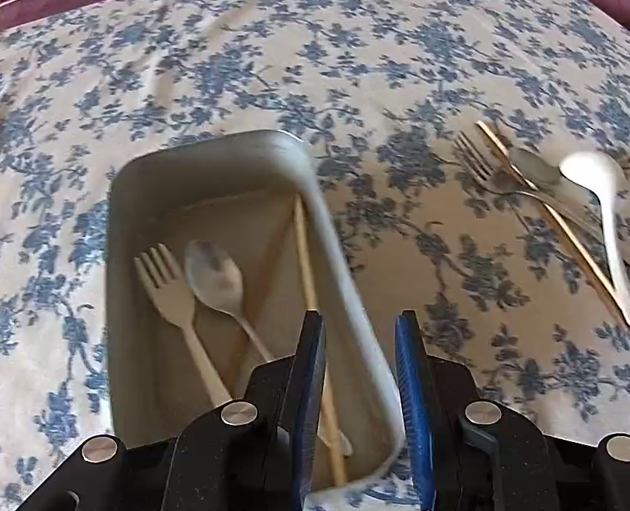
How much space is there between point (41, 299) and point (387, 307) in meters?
0.229

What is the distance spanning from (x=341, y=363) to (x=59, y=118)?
356 millimetres

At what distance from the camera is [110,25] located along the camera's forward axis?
498mm

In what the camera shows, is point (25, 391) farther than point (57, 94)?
No

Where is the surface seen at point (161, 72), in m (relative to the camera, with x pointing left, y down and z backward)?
(0.158, -0.179, -0.420)

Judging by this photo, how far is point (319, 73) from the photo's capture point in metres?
0.408

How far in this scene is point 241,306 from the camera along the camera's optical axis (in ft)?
0.884

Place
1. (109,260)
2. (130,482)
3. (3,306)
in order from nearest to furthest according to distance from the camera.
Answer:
(130,482)
(109,260)
(3,306)

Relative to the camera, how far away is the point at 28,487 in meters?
0.201

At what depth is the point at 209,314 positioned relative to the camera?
267mm

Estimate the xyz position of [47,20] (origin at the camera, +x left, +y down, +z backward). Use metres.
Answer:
(0.411, -0.334, -0.539)

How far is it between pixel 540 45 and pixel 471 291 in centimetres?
35.6

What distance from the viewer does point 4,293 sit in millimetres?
277

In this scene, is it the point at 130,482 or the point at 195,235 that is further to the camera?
the point at 195,235

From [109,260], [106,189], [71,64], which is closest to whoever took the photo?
[109,260]

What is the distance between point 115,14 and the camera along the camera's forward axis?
1.719ft

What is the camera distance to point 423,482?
75 mm

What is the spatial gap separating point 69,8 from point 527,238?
1033 millimetres

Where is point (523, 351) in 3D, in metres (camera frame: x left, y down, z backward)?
(-0.118, 0.058, -0.243)

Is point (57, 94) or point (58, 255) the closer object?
point (58, 255)

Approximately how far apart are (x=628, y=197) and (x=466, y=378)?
311 millimetres

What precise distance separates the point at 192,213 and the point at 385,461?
201 mm

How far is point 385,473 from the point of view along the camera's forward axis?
0.210 metres
